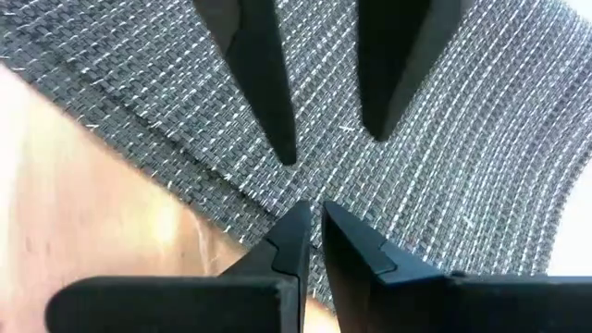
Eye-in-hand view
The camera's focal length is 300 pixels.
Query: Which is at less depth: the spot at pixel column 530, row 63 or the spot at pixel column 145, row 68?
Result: The spot at pixel column 145, row 68.
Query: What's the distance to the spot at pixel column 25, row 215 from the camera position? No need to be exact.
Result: 0.11 m.
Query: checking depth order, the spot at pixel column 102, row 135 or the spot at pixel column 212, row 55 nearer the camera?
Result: The spot at pixel column 102, row 135.
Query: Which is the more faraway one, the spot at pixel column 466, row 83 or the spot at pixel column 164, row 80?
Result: The spot at pixel column 466, row 83.
